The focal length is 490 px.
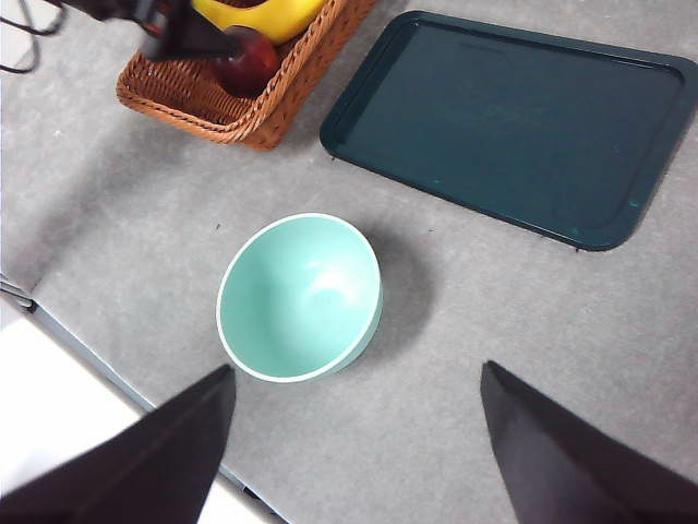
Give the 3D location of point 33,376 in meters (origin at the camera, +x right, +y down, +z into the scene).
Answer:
(-0.296, 0.105, 0.450)

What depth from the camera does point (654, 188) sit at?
33.0cm

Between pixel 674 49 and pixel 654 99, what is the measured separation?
0.051 metres

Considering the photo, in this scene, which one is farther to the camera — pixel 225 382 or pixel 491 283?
pixel 491 283

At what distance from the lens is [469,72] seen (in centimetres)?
41.9

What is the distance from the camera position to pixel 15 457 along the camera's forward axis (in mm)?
420

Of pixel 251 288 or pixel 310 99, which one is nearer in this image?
pixel 251 288

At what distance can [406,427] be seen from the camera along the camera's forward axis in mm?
326

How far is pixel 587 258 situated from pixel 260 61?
32.2 centimetres

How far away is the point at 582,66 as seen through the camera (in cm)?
38.4

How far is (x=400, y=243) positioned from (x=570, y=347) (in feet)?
0.461

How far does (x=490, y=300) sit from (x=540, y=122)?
0.479ft

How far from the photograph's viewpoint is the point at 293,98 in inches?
17.57

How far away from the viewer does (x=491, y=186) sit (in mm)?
370

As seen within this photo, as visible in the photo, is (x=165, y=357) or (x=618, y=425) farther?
(x=165, y=357)

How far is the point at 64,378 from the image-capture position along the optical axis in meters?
0.437

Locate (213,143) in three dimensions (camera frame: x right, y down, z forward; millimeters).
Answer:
(-145, -118, 495)
